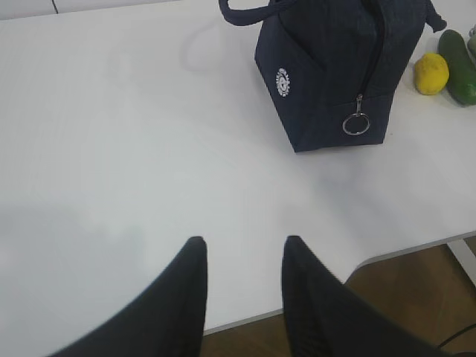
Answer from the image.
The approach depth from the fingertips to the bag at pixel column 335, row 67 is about 25 cm.
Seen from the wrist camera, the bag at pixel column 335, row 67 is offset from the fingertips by 9 cm to the right.
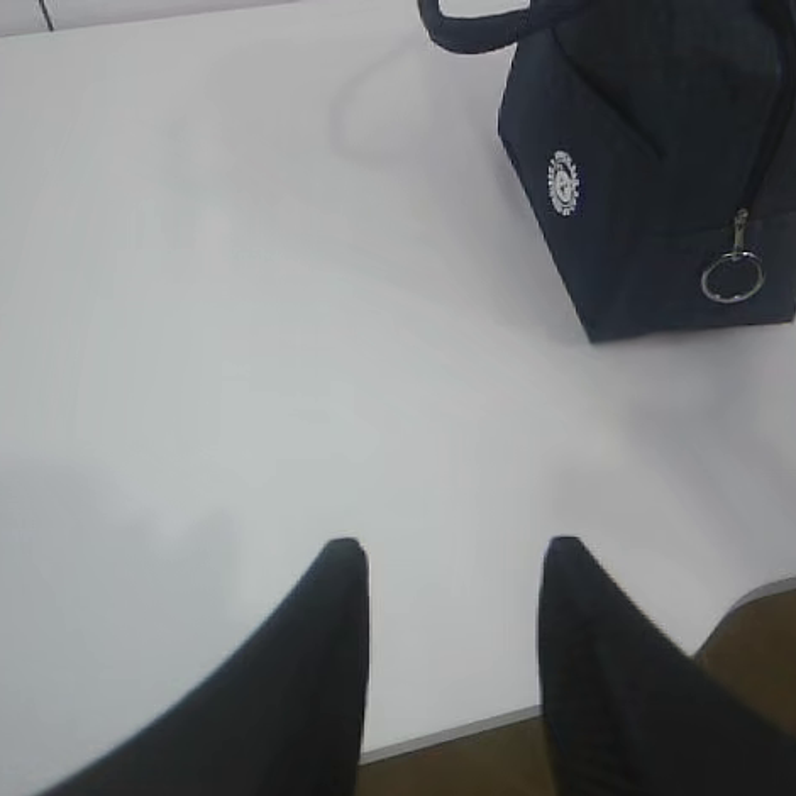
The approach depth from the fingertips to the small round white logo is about 32 cm.
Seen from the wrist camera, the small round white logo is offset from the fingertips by 6 cm to the right.
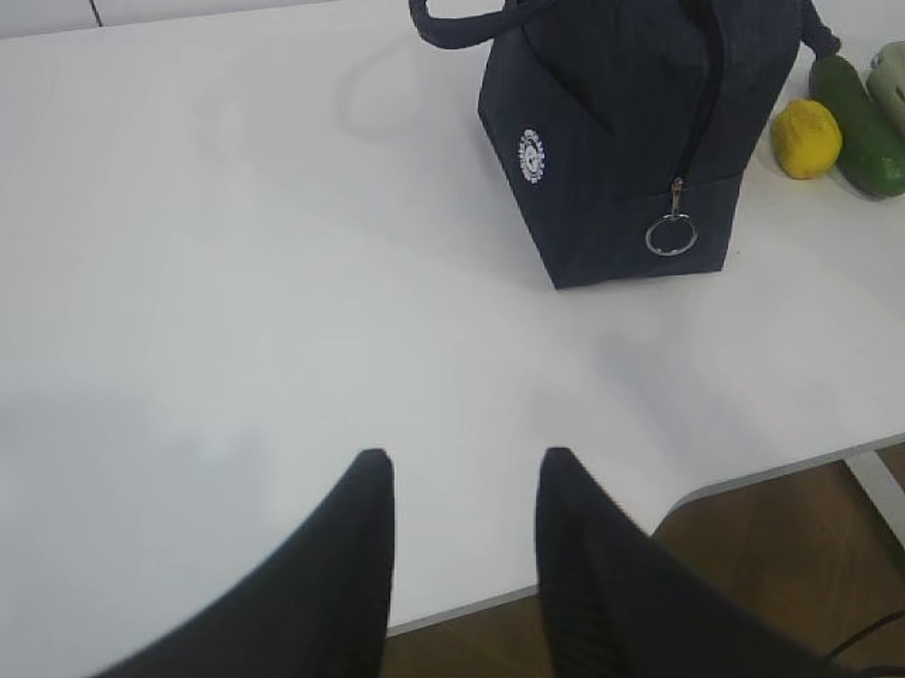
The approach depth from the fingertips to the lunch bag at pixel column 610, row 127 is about 26 cm.
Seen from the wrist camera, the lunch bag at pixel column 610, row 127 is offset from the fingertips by 7 cm to the right.
